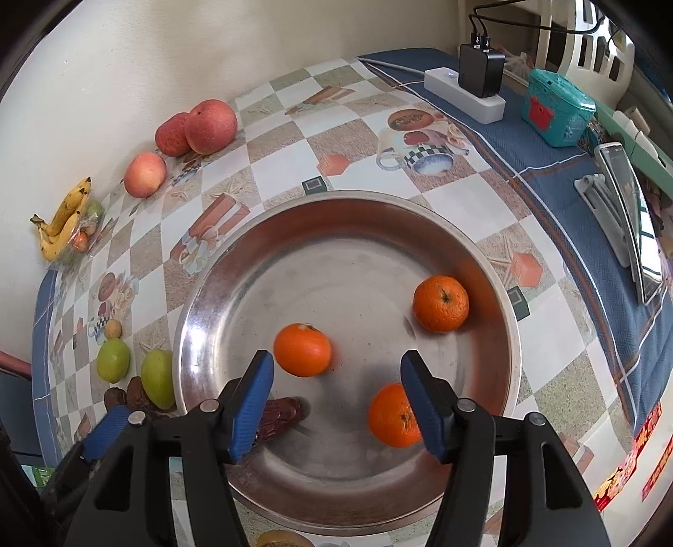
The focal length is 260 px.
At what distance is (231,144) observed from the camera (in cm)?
28.6

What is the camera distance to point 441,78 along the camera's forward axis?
227 mm

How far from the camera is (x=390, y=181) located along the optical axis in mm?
208

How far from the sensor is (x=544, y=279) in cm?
15.1

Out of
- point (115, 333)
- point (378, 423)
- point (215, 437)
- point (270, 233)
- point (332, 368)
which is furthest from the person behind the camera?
point (115, 333)

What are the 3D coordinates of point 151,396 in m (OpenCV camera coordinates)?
(-0.151, 0.089, 0.159)

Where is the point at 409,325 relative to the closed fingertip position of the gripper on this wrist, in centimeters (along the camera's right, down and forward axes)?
(4.9, -1.2, 3.7)

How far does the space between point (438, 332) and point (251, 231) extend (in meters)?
0.15

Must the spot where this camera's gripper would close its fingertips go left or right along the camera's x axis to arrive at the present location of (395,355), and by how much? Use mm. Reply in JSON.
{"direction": "right", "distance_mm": 38}

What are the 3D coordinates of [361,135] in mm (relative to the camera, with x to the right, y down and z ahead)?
(26, -156, 227)

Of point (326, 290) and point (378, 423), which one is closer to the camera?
point (378, 423)

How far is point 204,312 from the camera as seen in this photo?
0.588ft

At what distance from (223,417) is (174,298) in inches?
7.63

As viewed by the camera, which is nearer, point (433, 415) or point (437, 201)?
point (433, 415)

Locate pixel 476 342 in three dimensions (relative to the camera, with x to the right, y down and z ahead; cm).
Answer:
(9.0, 3.4, 14.4)

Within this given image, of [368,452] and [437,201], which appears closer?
[368,452]

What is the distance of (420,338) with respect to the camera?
0.531 ft

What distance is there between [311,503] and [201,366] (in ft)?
0.41

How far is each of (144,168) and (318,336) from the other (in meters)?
0.34

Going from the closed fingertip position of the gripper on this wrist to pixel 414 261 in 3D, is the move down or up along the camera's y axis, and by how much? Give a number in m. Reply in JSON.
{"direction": "up", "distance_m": 0.056}

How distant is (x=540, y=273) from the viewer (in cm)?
15.3

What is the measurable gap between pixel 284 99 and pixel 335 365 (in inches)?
14.50

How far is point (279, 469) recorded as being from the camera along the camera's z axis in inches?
5.69

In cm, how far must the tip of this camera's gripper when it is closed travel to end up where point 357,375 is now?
4.1

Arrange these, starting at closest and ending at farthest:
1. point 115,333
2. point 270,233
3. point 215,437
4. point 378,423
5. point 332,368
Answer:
point 215,437 → point 378,423 → point 332,368 → point 270,233 → point 115,333

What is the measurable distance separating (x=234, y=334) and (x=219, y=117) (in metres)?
0.26

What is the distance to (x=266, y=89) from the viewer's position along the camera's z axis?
0.32 meters
